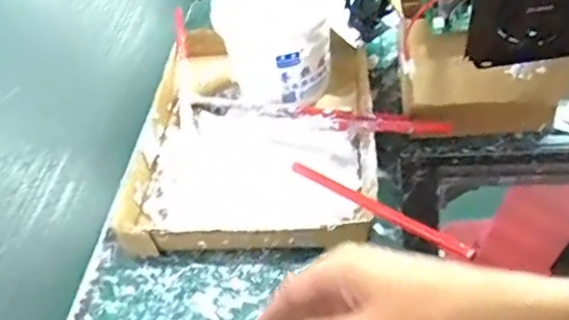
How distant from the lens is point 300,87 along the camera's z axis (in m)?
0.640

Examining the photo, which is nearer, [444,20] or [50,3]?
[444,20]

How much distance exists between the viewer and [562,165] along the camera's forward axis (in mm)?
575

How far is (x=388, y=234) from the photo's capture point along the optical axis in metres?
0.525

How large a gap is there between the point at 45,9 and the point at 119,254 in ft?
3.202

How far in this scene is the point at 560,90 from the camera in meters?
0.482

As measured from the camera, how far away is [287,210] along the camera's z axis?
57.0 cm

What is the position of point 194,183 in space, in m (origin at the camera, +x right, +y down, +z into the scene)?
(-0.093, 0.024, 0.605)

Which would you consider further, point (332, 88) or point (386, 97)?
point (332, 88)

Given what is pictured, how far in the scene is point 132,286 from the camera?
529 millimetres

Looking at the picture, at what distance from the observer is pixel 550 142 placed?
0.571 m

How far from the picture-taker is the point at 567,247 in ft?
3.195

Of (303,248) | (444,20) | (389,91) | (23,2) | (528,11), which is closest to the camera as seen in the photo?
(528,11)

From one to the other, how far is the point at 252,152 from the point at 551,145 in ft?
0.966

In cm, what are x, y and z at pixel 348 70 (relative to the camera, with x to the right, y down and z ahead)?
(7.7, -10.7, 70.3)

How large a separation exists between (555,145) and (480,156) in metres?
0.069

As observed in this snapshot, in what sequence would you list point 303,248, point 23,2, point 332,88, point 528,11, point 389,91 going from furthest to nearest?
point 23,2 → point 332,88 → point 389,91 → point 303,248 → point 528,11

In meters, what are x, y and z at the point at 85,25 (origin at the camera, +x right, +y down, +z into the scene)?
(-0.461, -0.311, 1.351)

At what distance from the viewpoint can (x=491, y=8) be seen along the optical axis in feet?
1.373

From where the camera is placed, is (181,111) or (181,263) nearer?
(181,263)

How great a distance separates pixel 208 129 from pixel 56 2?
88.8 centimetres

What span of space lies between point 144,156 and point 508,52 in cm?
36.4

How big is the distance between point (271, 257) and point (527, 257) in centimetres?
60.8
